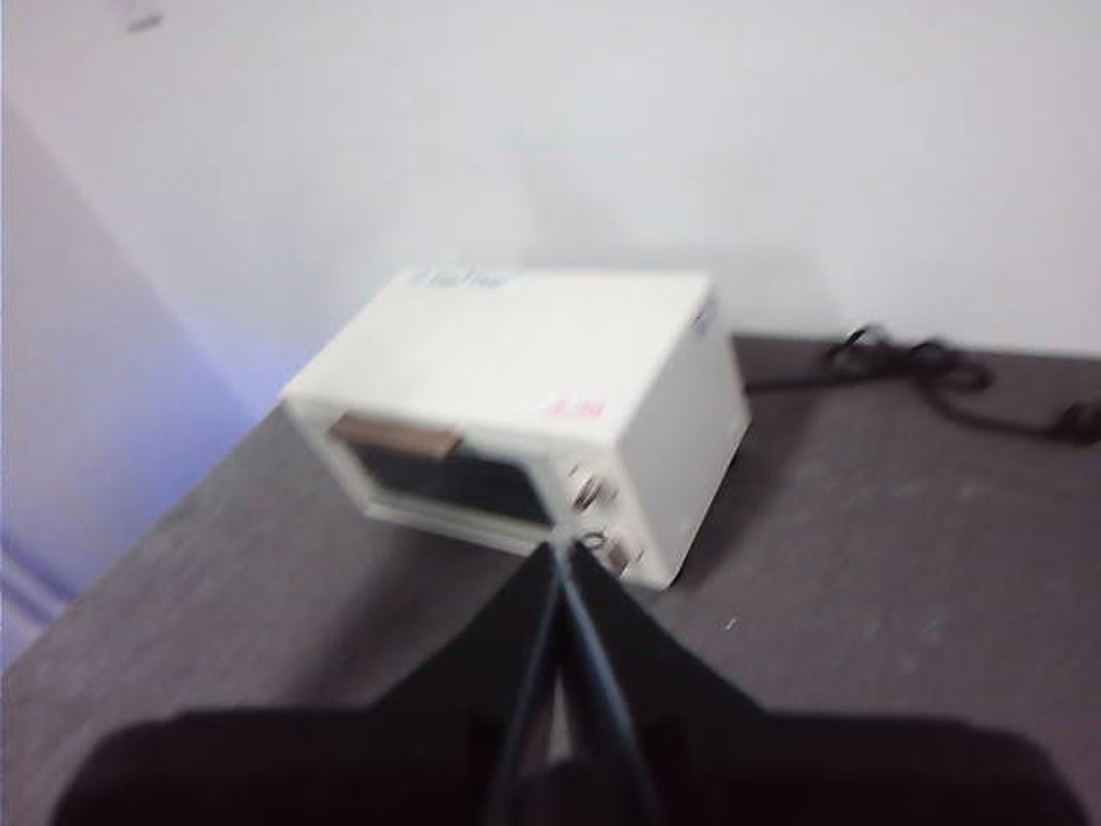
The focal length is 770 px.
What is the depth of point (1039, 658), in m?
0.539
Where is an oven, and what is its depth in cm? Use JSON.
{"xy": [535, 413], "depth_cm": 57.9}
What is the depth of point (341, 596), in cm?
79.0
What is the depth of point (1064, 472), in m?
0.643
